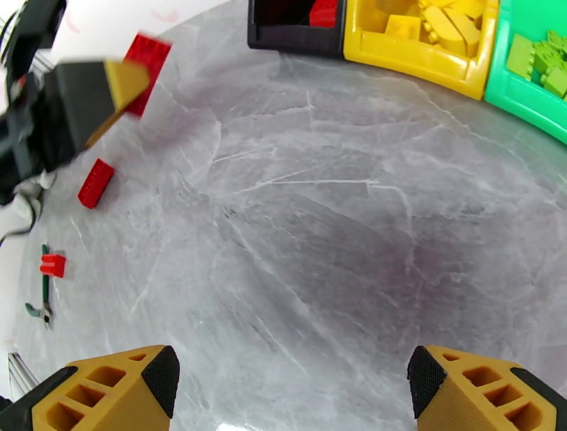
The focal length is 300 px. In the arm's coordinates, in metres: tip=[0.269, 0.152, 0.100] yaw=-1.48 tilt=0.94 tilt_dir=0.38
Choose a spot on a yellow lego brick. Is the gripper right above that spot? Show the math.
Yellow lego brick: pixel (404, 28)
Going straight down, the gripper lands at: (351, 351)
Gap right in the picture: about 0.085 m
Gap up in the picture: about 0.254 m
Picture right, in the arm's axes = (cos(yaw), sin(yaw)) = (cos(-1.48), sin(-1.48)) = (0.091, -0.996)
Picture up, in the arm's axes = (-sin(yaw), cos(yaw)) = (0.996, 0.091)
Move = gap right * picture right + gap up * picture up = 0.085 * (0.091, -0.996) + 0.254 * (0.996, 0.091) = (0.261, -0.062) m
Goal = tip + move = (0.269, 0.152) + (0.261, -0.062) = (0.530, 0.090) m
Length of the move = sqrt(0.261^2 + (-0.062)^2) = 0.268 m
Lined up (within 0.02 m)? 0.268 >= 0.02, so no
